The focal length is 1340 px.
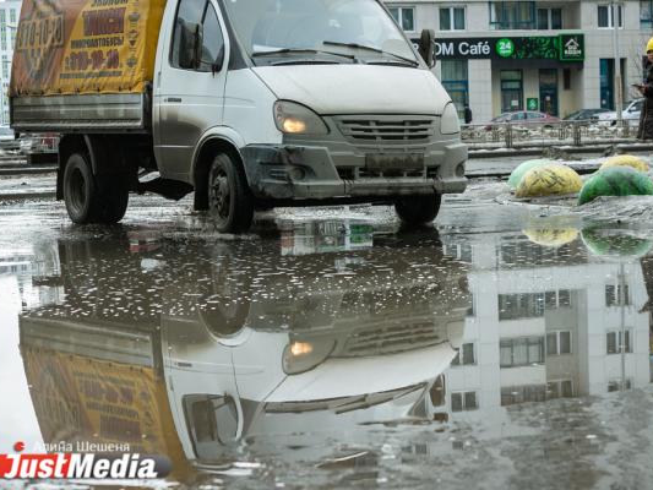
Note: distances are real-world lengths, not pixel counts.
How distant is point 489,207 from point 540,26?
58.5 m

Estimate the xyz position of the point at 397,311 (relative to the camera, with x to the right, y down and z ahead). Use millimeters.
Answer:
(362, 340, 6816)

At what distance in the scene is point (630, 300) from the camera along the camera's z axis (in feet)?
22.6

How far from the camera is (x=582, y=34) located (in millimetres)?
70282

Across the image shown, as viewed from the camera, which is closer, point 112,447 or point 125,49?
point 112,447

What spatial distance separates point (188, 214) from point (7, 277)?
21.4 ft

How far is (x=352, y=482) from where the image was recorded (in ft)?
12.4

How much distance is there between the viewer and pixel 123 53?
12.7m

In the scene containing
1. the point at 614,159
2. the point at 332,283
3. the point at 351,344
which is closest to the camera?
the point at 351,344

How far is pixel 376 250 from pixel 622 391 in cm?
518

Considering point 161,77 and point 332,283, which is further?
point 161,77

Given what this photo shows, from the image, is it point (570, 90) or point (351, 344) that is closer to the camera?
point (351, 344)

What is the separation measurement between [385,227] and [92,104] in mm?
3198

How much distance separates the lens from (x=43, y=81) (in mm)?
14210

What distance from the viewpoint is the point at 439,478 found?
378cm

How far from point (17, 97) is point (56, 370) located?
9774 millimetres

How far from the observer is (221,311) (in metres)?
7.09

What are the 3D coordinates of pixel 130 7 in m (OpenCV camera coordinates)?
(-1.84, -2.22, 12.54)

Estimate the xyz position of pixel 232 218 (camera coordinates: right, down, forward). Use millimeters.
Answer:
(-802, -224, 11369)

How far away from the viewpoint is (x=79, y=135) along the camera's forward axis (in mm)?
13983

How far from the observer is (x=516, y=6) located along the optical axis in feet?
232

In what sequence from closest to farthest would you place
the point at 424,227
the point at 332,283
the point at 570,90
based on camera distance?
the point at 332,283, the point at 424,227, the point at 570,90

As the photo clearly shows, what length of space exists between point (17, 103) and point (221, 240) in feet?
15.7
